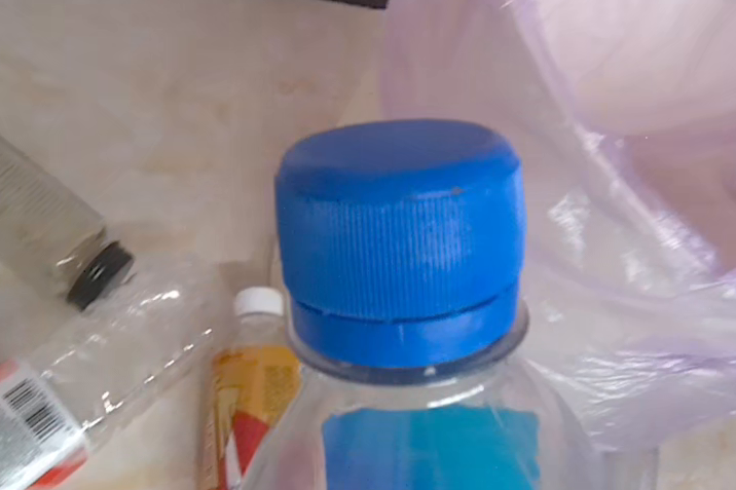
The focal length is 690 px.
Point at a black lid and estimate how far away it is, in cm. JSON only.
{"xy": [109, 263], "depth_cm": 39.5}
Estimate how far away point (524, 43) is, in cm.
22.9
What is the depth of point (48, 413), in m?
0.328
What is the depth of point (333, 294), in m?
0.077
